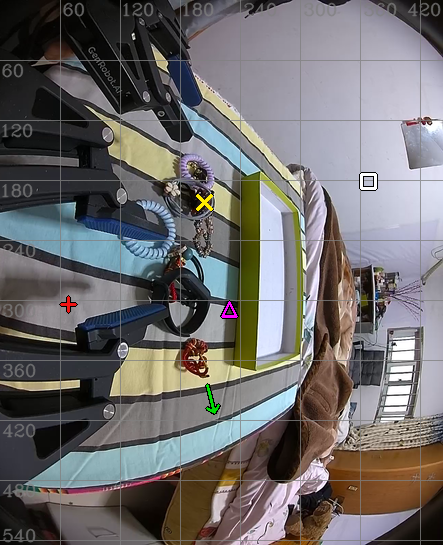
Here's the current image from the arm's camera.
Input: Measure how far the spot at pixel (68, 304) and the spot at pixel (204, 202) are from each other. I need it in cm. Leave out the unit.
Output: 15.8
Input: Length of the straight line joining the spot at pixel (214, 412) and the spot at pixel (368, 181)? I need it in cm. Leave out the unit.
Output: 175.7
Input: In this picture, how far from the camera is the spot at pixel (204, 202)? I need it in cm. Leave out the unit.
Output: 20.8
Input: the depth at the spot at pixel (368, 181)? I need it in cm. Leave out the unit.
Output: 117.9
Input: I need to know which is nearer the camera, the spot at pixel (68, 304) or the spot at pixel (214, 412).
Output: spot at pixel (68, 304)
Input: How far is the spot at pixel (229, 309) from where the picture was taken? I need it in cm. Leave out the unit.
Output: 25.5
